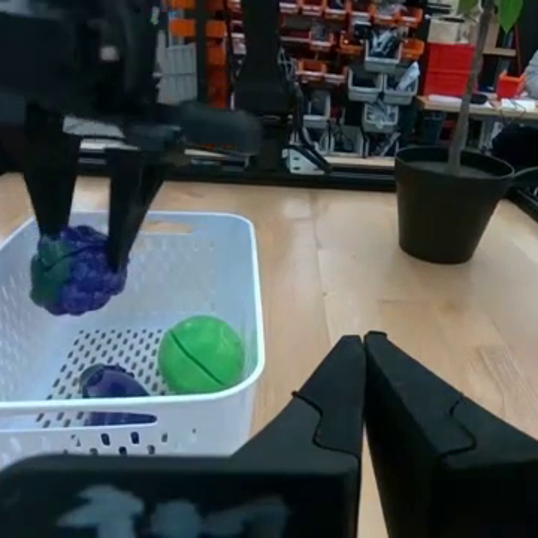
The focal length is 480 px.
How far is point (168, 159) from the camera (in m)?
0.26
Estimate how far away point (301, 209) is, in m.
0.61
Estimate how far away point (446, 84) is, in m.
2.07
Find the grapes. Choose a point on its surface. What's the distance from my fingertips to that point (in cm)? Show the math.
Where the fingertips would meet: at (359, 351), depth ≈ 10.9 cm
Grapes: at (78, 269), depth ≈ 26.0 cm
Forward = object depth - fingertip depth = 26.0 - 10.9 = 15.1 cm
Right of the fingertips ≈ -13.7 cm
Down from the fingertips ≈ -1.8 cm
Total distance = sqrt(forward^2 + right^2 + down^2) = sqrt(15.1^2 + (-13.7)^2 + (-1.8)^2) = 20.5 cm
